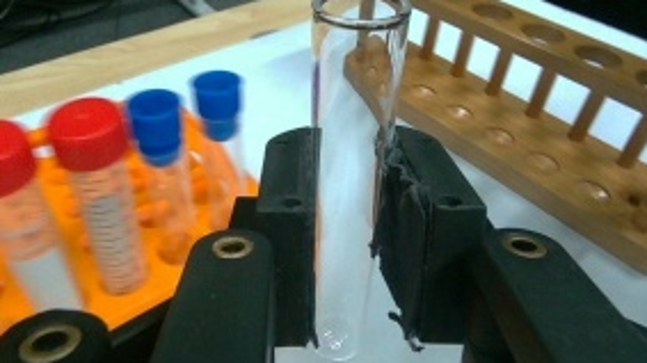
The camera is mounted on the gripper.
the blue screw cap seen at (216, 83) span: 2 centimeters
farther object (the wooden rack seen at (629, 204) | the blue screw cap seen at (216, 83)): The wooden rack
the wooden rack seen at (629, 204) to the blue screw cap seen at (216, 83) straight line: 23 centimeters
